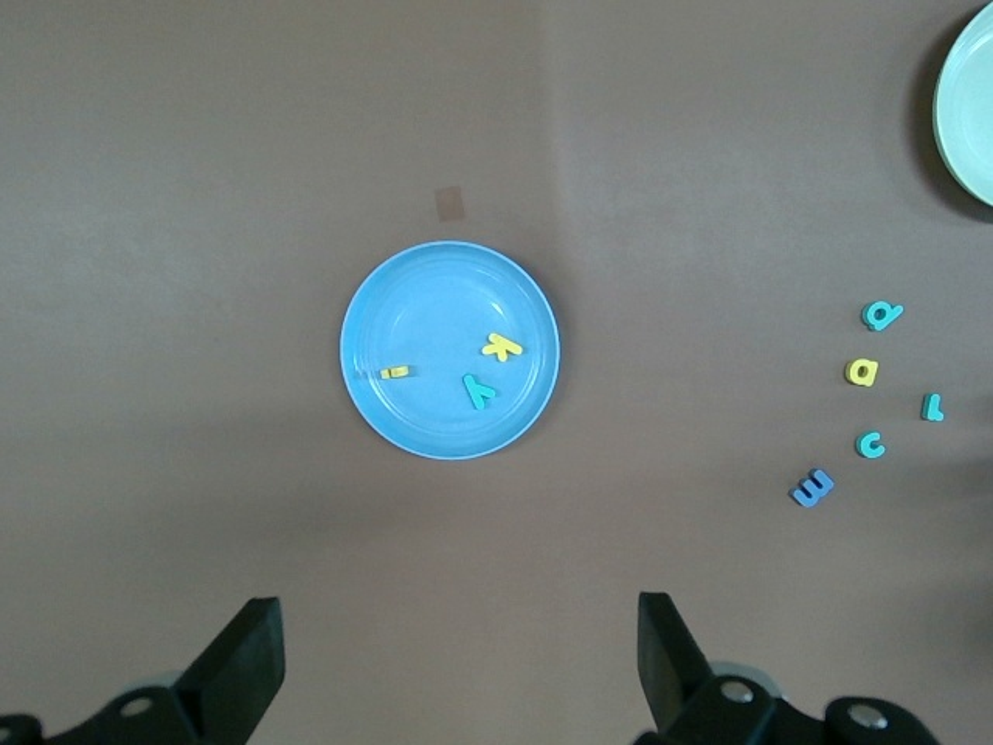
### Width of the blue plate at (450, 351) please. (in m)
about 0.198 m

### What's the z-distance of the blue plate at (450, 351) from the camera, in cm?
about 55.9 cm

